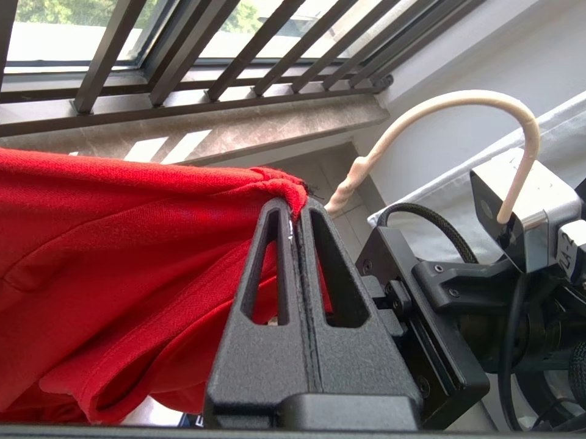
What's the camera's distance to the surface at (377, 72)?
From the lens, the surface at (377, 72) is about 125.5 centimetres away.
How far into the scene is the surface at (142, 146), counting from the camera?
Relative to the camera, the surface at (142, 146) sits at a depth of 68.7 centimetres.
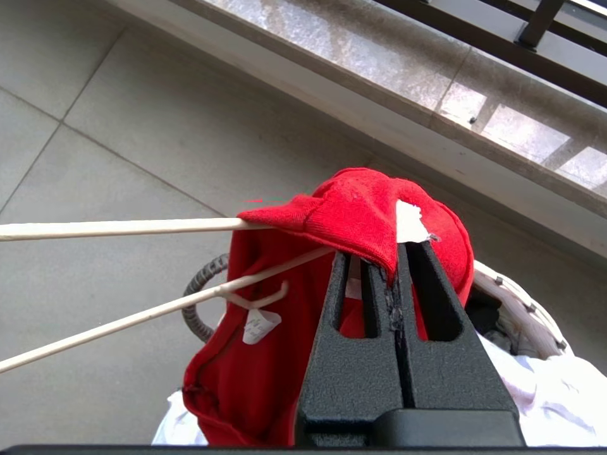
What's the camera's distance to the surface at (241, 49)?
From the lens, the surface at (241, 49) is about 65.3 centimetres away.
How far into the scene is the surface at (193, 41), counting from the camera?
Relative to the camera, the surface at (193, 41) sits at a depth of 76.8 centimetres.
